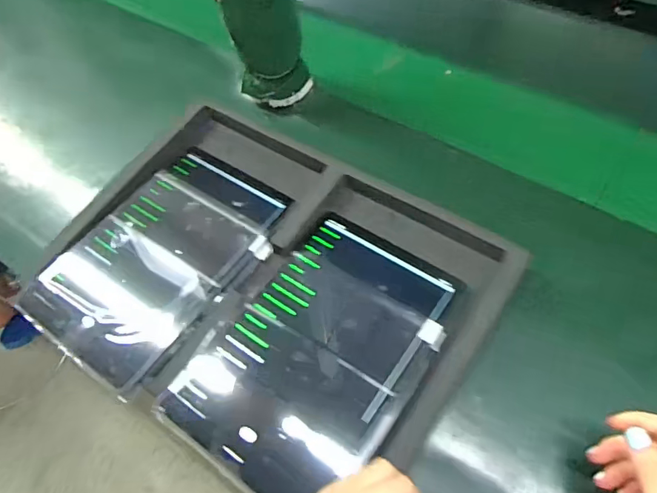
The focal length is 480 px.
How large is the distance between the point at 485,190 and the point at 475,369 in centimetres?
19.4

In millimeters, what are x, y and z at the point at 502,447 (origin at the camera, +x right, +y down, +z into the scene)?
(147, 170, 401)

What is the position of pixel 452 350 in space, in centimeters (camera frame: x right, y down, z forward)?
(11.1, 9.3, 42.5)

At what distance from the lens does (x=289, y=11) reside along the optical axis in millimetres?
523

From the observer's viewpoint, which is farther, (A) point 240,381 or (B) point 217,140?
(B) point 217,140

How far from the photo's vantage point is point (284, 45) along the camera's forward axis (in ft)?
1.783

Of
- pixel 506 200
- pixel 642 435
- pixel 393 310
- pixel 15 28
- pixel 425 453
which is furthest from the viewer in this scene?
pixel 15 28

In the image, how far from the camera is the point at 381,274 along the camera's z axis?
470mm

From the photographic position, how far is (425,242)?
19.01 inches

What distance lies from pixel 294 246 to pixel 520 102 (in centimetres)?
39.7

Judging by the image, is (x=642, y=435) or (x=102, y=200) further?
(x=102, y=200)

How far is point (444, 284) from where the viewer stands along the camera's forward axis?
1.488ft

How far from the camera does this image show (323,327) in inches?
17.54

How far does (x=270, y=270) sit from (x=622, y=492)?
345 millimetres

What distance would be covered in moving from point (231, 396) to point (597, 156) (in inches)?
23.33

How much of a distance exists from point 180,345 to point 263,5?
34.7 centimetres

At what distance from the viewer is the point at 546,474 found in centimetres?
38.9

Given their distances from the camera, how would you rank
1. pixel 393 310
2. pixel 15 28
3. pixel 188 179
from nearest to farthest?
pixel 393 310
pixel 188 179
pixel 15 28

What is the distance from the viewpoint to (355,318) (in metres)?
0.449

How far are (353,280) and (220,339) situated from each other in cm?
13.7

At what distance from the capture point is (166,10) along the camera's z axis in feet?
3.270

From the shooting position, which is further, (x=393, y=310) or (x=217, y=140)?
(x=217, y=140)

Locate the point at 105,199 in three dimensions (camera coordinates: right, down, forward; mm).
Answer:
(-253, -53, 563)
